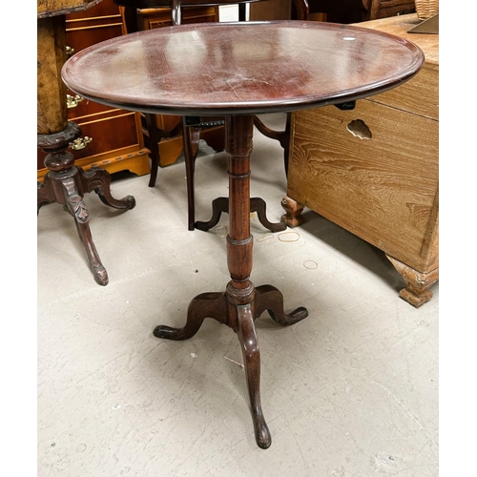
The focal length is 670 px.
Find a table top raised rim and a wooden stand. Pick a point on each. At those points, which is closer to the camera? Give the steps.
Table top raised rim: at (208, 100), depth ≈ 100.3 cm
Wooden stand: at (239, 284), depth ≈ 138.2 cm
Depths: 100.3 < 138.2
Answer: table top raised rim
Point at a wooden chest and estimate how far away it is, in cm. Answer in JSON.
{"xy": [377, 166], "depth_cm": 160.4}
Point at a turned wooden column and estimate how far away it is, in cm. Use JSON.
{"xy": [238, 203], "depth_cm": 128.9}
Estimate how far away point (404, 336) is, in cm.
152.8
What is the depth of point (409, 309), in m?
1.61
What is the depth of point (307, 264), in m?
1.78
